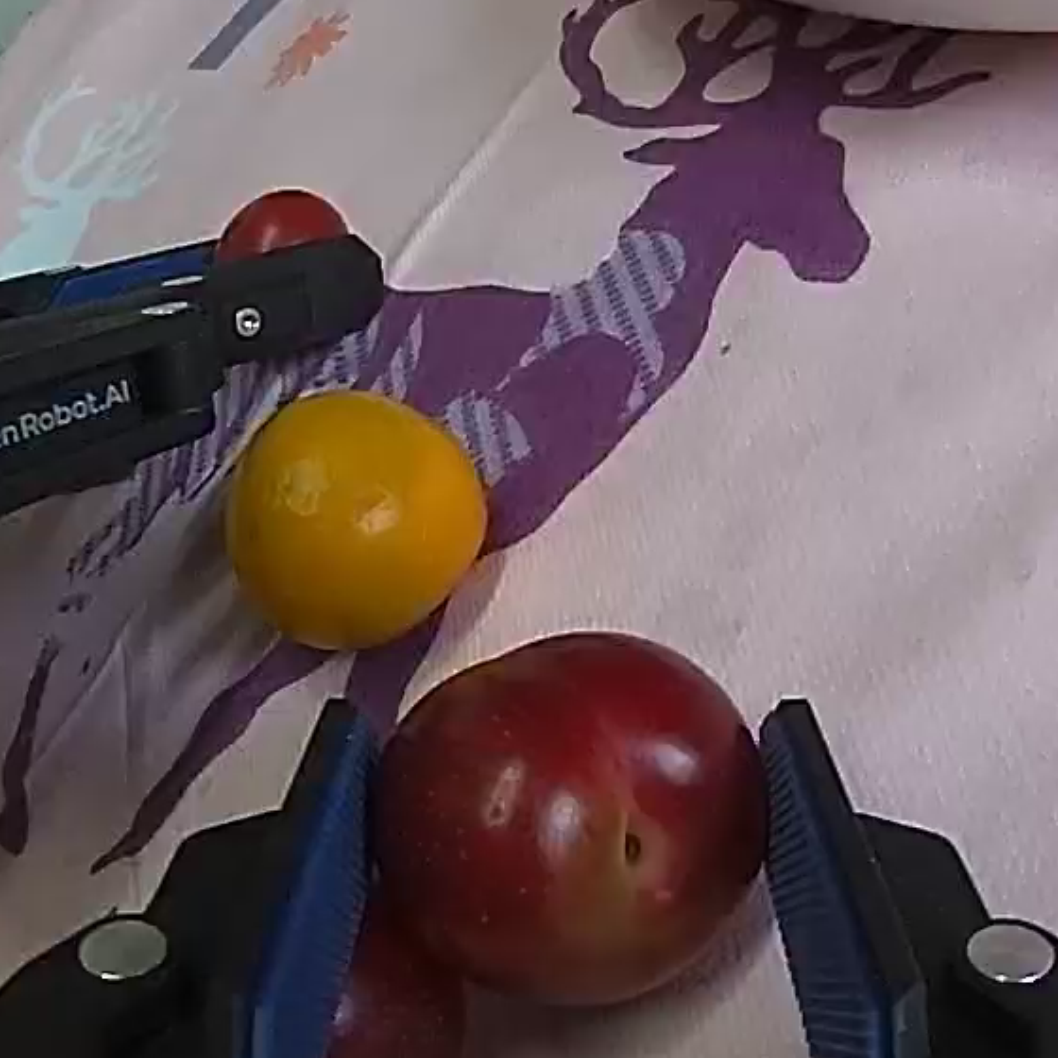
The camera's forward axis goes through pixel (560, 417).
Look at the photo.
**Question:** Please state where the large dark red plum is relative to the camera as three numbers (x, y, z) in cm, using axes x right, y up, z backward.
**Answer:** (0.0, -3.4, -10.3)

